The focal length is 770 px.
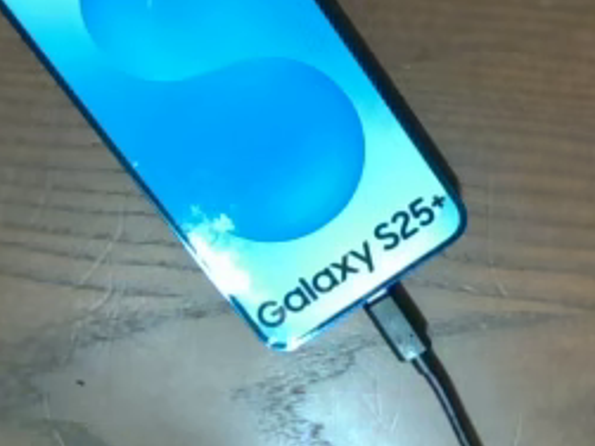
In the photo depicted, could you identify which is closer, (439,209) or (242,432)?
(439,209)

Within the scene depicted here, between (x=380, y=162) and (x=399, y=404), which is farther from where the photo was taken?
(x=399, y=404)

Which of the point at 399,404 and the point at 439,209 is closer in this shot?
the point at 439,209

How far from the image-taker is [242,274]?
236 millimetres

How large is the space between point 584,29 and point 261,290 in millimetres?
125

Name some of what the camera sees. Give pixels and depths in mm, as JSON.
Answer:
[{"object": "phone", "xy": [214, 81], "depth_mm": 219}, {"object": "charger", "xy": [451, 425], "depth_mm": 260}]

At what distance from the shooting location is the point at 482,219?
0.242 meters

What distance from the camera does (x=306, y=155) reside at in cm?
22.5

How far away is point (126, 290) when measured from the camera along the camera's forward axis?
0.245m

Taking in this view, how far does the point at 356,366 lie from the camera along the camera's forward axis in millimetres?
256

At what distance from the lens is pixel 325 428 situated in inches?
10.30

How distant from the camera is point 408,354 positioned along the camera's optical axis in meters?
0.246

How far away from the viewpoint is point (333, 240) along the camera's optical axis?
23.3 cm

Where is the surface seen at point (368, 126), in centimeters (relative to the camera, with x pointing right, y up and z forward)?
(2.1, 2.8, 22.3)

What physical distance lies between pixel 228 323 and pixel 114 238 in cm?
4.5

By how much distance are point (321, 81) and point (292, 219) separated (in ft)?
0.137

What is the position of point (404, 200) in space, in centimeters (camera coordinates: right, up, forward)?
(3.2, 0.7, 22.9)

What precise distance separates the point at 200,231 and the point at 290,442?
0.082 metres
